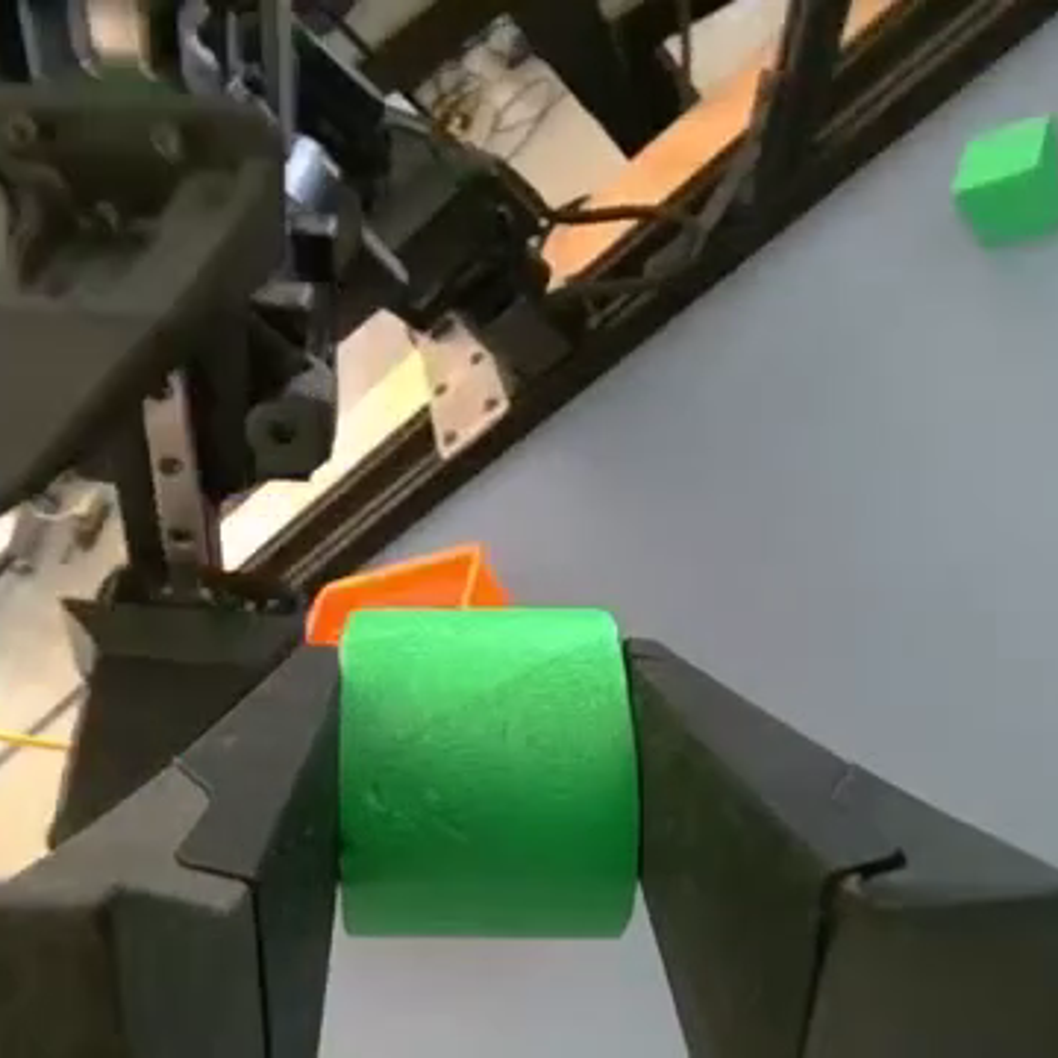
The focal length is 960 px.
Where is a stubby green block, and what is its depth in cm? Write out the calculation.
Position in the image: (1015, 180)
Endpoints: (998, 130), (1033, 236)
Apparent size = sqrt((1033 - 998)^2 + (236 - 130)^2) = 112 px
Real size: about 4.2 cm
Depth = focal length * real size / apparent size = 960 * 4.2 / 112 = 36.0 cm
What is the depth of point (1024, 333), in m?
0.341
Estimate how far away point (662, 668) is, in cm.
9.7
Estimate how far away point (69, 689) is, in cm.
331.6
